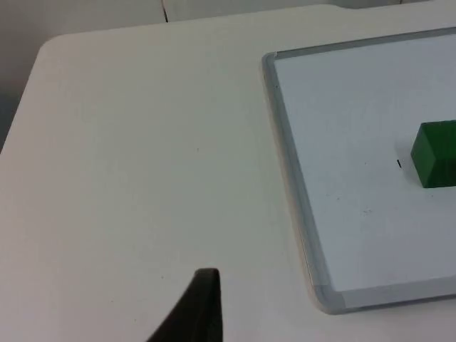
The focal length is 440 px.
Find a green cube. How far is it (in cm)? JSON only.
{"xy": [434, 146], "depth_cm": 43.0}
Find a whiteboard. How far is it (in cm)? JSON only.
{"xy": [352, 101], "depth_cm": 56.0}
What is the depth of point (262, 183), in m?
0.491
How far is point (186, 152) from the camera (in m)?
0.531
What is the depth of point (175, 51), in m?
0.670
